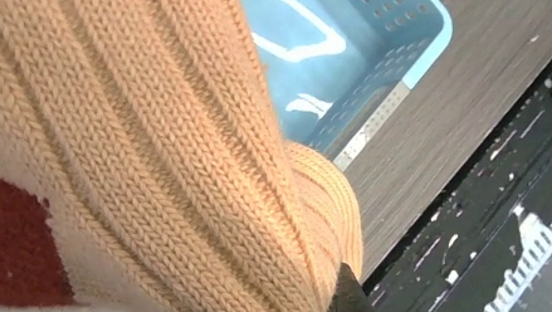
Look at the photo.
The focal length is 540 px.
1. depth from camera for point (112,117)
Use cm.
7.1
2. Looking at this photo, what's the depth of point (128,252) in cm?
7.6
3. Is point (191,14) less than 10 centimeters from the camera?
yes
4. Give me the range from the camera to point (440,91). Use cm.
48.9
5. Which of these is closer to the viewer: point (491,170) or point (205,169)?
point (205,169)
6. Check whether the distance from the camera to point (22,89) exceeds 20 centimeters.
no
